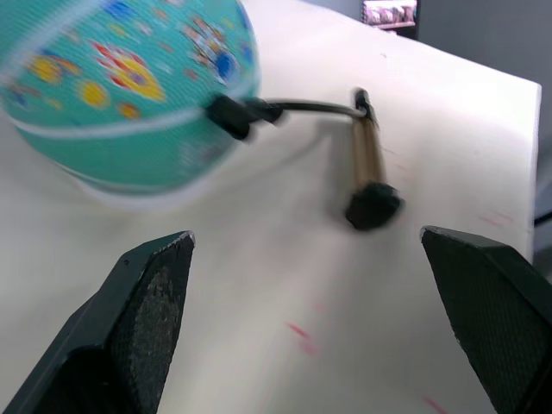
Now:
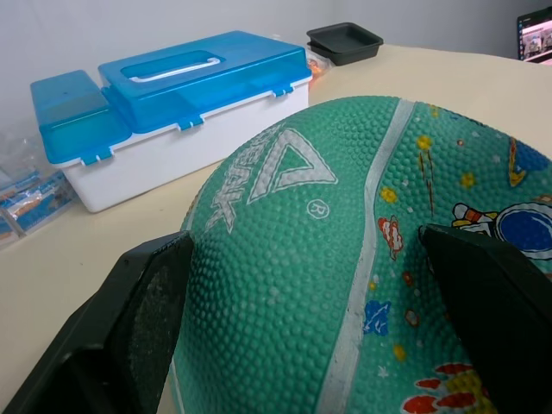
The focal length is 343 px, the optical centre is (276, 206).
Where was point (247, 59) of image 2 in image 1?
out of view
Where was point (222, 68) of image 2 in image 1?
out of view
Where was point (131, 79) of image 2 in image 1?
out of view
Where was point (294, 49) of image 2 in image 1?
out of view
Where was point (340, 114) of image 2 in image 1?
out of view
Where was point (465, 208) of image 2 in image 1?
out of view
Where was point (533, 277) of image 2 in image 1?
on the gripper
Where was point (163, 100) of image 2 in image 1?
out of view
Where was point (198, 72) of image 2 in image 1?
out of view
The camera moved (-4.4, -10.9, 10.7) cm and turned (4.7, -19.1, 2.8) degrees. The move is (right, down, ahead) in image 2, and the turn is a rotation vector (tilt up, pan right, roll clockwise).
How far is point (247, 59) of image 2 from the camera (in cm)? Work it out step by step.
Same point in image 1: out of view, so can't triangulate
Estimated depth: about 38.5 cm
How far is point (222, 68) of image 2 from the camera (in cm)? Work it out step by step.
Same point in image 1: out of view, so can't triangulate
Estimated depth: about 36.8 cm
